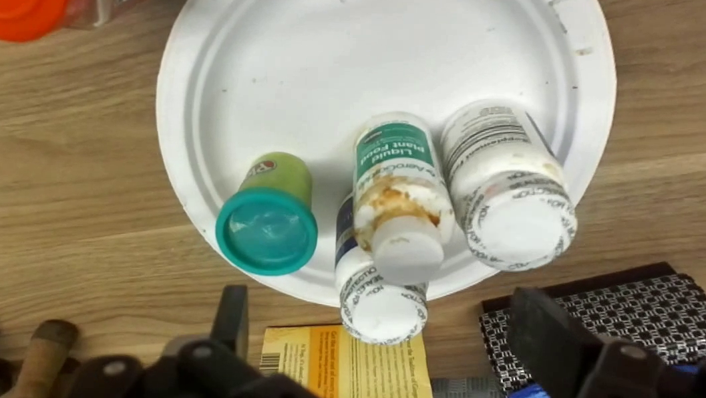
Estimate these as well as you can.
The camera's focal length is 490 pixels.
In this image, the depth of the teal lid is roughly 9.6 in.
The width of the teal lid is 2.0 in.
